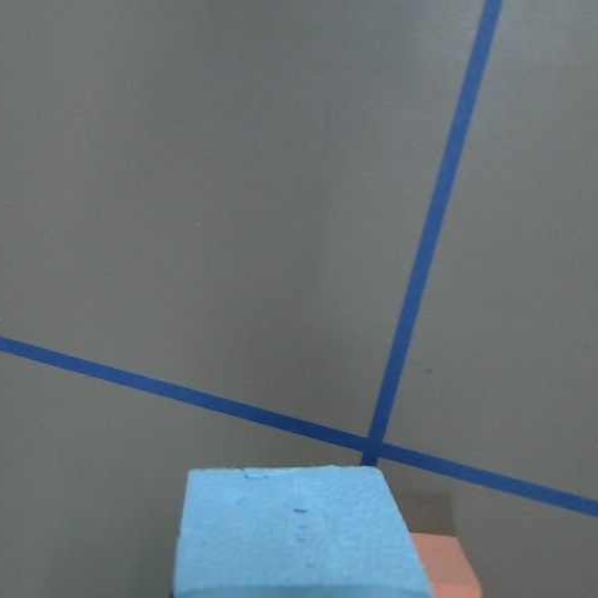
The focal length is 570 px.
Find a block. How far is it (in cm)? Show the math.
Position in the image: (297, 532)
Edges: (181, 531), (408, 531)
Apparent size = 408 - 181 = 227 px
Actual size ≈ 5.0 cm
Distance = focal length · actual size / apparent size = 570 · 5.0 / 227 = 12.6 cm
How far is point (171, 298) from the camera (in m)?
0.377
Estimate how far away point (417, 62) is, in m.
0.346
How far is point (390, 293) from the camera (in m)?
0.358
